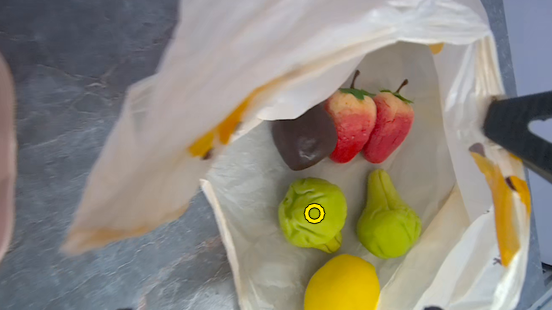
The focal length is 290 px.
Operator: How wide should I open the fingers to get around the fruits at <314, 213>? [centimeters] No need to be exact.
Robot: ~6 cm.
